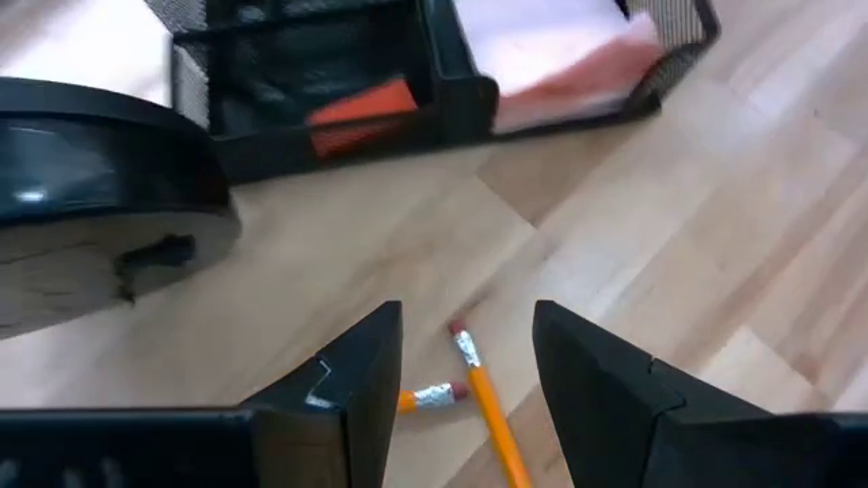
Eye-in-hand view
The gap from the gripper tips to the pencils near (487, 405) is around 7.5 cm.
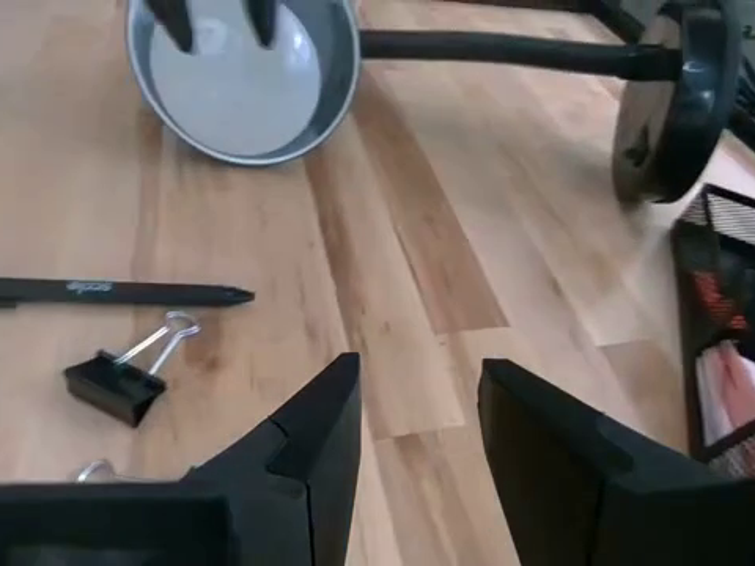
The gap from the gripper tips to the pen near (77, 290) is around 18.7 cm.
